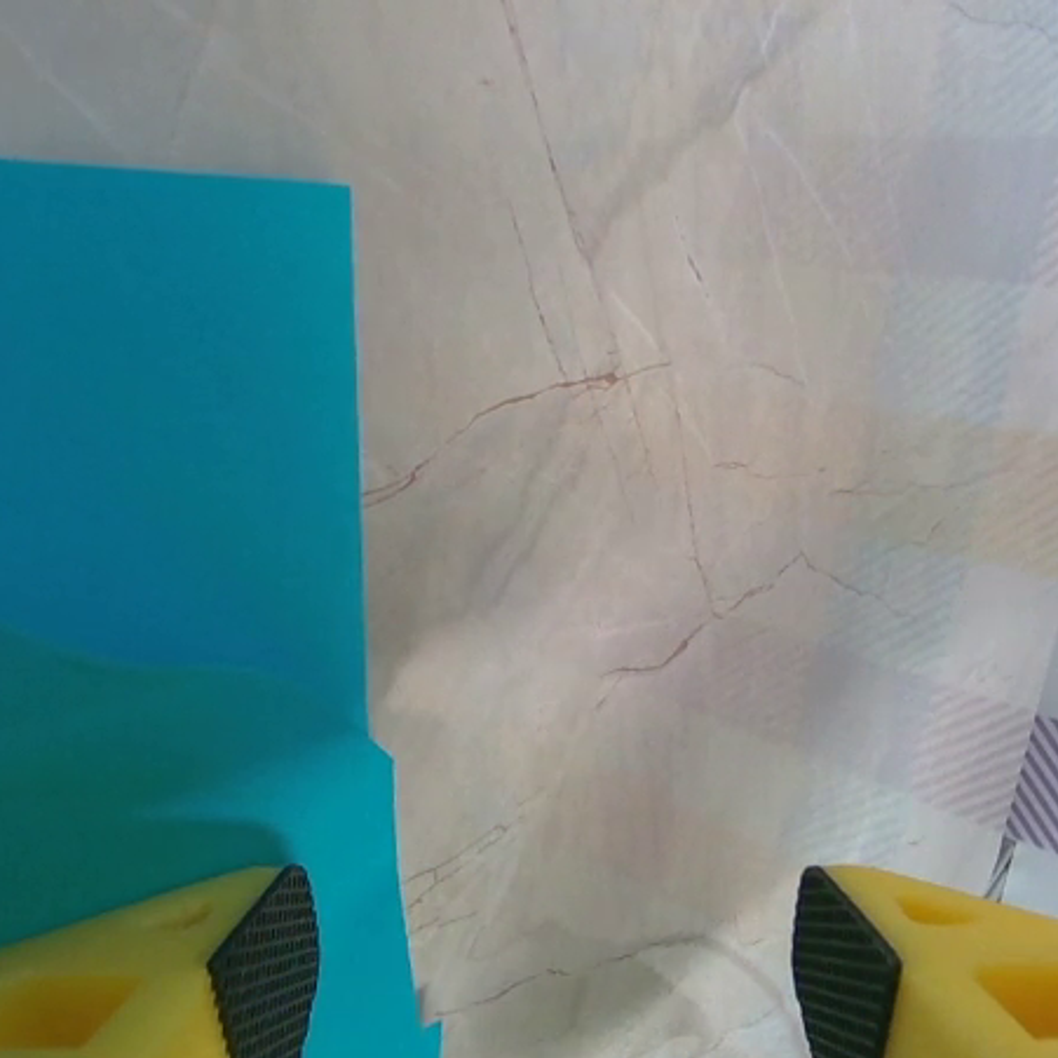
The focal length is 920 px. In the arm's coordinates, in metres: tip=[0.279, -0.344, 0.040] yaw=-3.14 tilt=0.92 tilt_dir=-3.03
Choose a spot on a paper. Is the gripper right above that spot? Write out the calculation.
Paper: at (64, 470)
Spot straight below the gripper: (386, 826)
Gap right in the picture ≈ -0.028 m
Gap up in the picture ≈ 0.048 m
Picture right, in the arm's axes = (cos(yaw), sin(yaw)) = (cos(-3.14), sin(-3.14)) = (-1.000, -0.002)
Picture up, in the arm's axes = (-sin(yaw), cos(yaw)) = (0.002, -1.000)
Move = gap right * picture right + gap up * picture up = -0.028 * (-1.000, -0.002) + 0.048 * (0.002, -1.000) = (0.028, -0.048) m
Goal = tip + move = (0.279, -0.344) + (0.028, -0.048) = (0.307, -0.392) m
Length of the move = sqrt(0.028^2 + (-0.048)^2) = 0.056 m
Lined up (within 0.02 m)? 0.056 >= 0.02, so no
